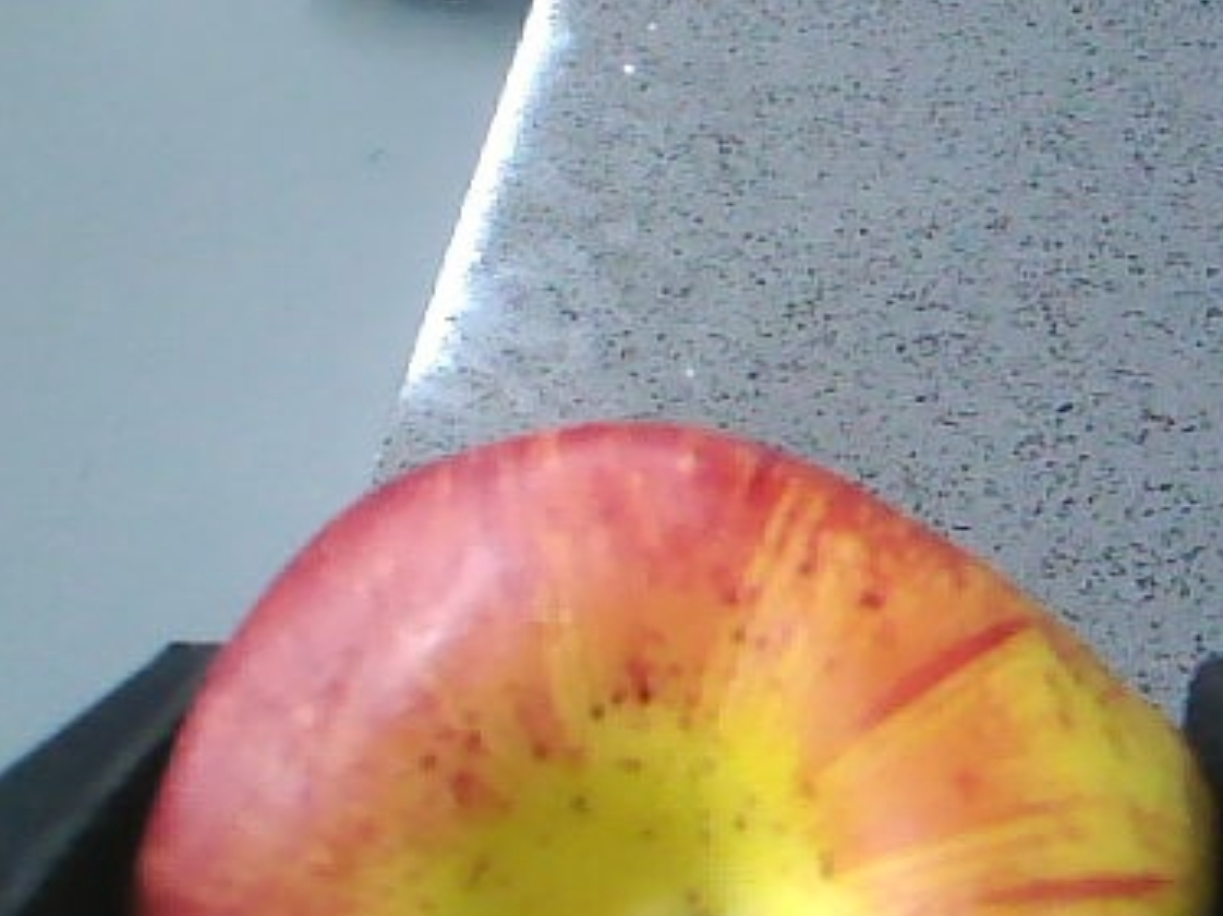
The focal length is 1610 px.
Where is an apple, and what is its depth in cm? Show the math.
Position in the image: (645, 826)
Edge pixels: (155, 811), (1208, 811)
Span in the image = 1208 - 155 = 1053 px
True span: about 6.3 cm
Distance from the camera = focal length * true span / span in the image = 1610 * 6.3 / 1053 = 9.6 cm
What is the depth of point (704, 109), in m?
0.513
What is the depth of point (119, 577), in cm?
142.4
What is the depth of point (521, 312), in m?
0.463
